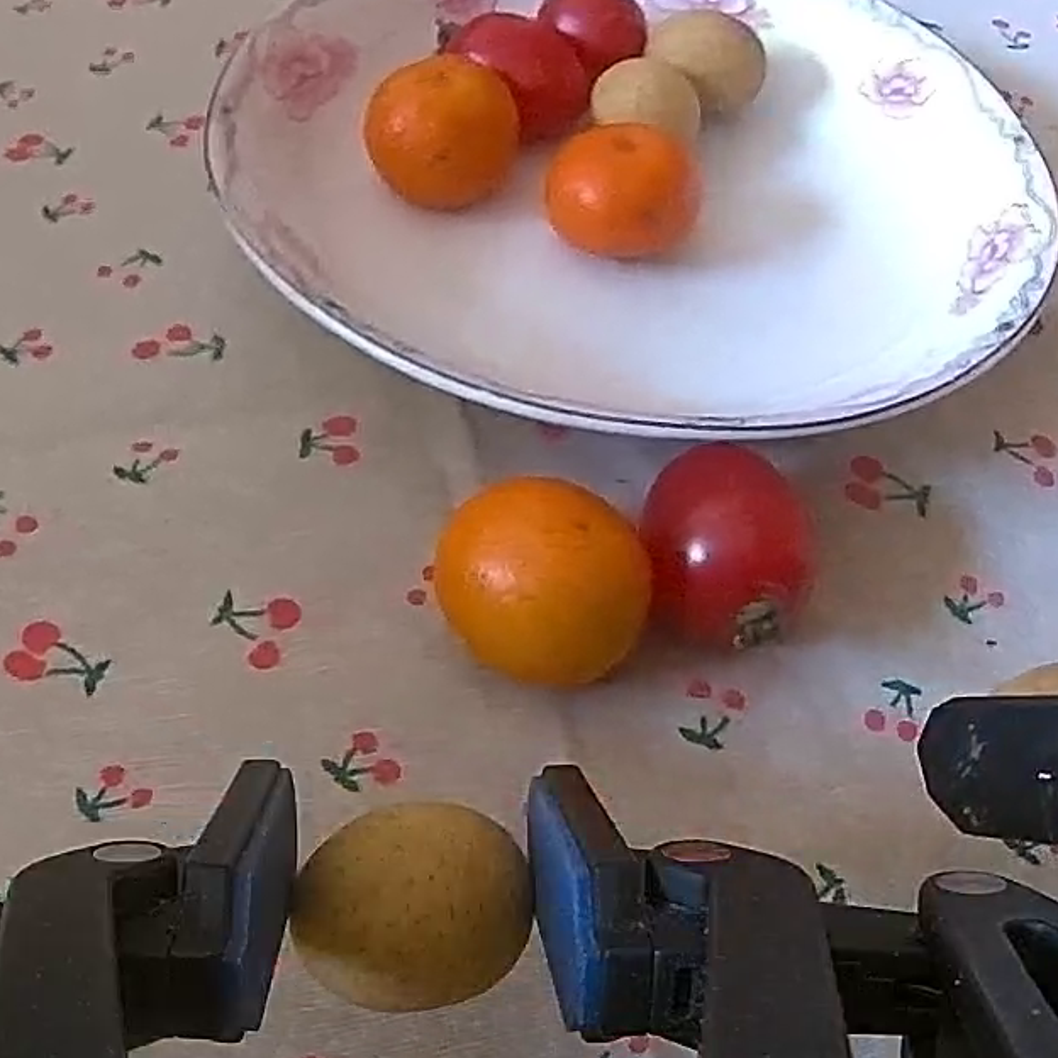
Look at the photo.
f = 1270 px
**Question:** Would it be wrong to say the part of the flowered white plate seen at (870, 248) is in the right half of the picture?
**Answer:** No.

**Question:** Which is horizontally closer to the right edge of the image, the red tomato seen at (729, 540) or the yellow fruit seen at (409, 914)?
**Answer:** The red tomato.

**Question:** If you index the photo as a matrix with rows counted from the top, does the red tomato seen at (729, 540) sit in an earlier row than the yellow fruit seen at (409, 914)?
**Answer:** Yes.

**Question:** Suppose a depth-based mist overlay is applied to the picture. Which of the yellow fruit seen at (409, 914) or the red tomato seen at (729, 540) would be hidden less by the mist?
**Answer:** The yellow fruit.

**Question:** If a cloth is pulled across the picture starting from the left edge, which gets covered first: the yellow fruit seen at (409, 914) or the red tomato seen at (729, 540)?
**Answer:** The yellow fruit.

